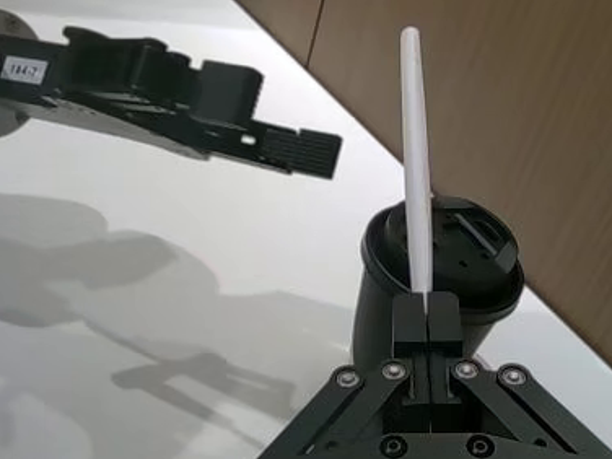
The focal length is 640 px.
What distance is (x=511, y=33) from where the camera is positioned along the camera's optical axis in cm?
46.5

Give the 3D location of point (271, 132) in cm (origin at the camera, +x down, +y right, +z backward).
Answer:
(-4.2, -1.5, -27.5)

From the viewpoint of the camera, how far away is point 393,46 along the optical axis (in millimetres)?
591

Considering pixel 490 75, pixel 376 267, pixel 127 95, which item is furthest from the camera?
pixel 490 75

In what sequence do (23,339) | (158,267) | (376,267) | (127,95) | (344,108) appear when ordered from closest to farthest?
(127,95)
(376,267)
(23,339)
(158,267)
(344,108)

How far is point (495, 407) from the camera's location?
0.460ft

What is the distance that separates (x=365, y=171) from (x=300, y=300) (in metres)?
0.18

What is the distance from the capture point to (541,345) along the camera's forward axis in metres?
0.44

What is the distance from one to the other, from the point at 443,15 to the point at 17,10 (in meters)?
0.44

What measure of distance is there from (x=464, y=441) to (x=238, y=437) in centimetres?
24.5

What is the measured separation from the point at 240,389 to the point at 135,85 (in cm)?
21.4

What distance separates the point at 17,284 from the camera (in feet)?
1.30

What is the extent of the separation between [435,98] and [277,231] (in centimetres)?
19.2

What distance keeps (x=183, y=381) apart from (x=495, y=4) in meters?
0.35

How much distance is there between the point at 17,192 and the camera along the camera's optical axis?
455 millimetres

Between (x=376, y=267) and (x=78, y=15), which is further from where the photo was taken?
(x=78, y=15)

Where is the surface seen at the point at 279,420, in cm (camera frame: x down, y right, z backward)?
(10.2, -1.3, -35.9)

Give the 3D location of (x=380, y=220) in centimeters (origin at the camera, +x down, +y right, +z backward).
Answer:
(-0.5, 4.1, -35.0)

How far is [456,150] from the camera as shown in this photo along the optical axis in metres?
0.54

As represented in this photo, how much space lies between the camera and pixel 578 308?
0.46 metres

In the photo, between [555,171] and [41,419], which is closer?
[41,419]

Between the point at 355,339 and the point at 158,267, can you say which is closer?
the point at 355,339

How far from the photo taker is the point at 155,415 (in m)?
0.35
